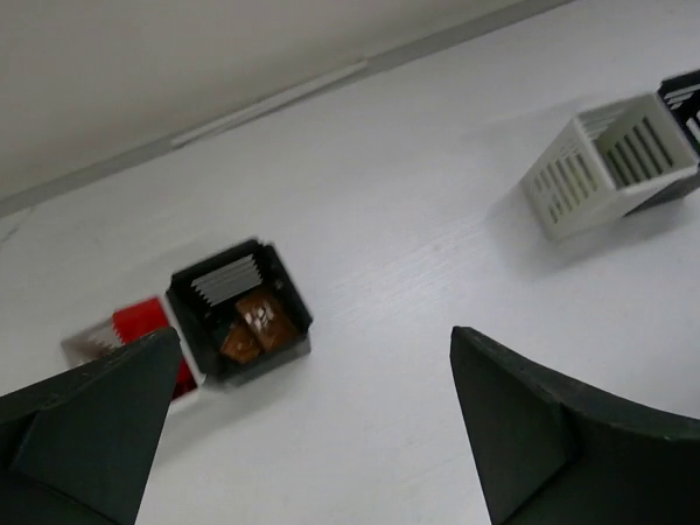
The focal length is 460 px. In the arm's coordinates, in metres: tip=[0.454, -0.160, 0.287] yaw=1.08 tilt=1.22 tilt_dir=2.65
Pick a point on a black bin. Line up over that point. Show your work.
Black bin: pixel (203, 294)
Going straight down, the gripper lands at: (320, 404)
Offset right in the image ≈ -0.093 m
Offset up in the image ≈ 0.082 m
Image right, in the arm's axes = (cos(yaw), sin(yaw)) = (cos(1.08), sin(1.08)) = (0.471, 0.882)
Image up, in the arm's axes = (-sin(yaw), cos(yaw)) = (-0.882, 0.471)
Move = offset right × image right + offset up × image up = -0.093 × (0.471, 0.882) + 0.082 × (-0.882, 0.471) = (-0.116, -0.043) m
Target = tip + move = (0.454, -0.160) + (-0.116, -0.043) = (0.338, -0.203) m
Length of the move = √((-0.116)² + (-0.043)²) = 0.124 m
Lined up to begin with (within 0.02 m)? 0.124 ≥ 0.02, so no
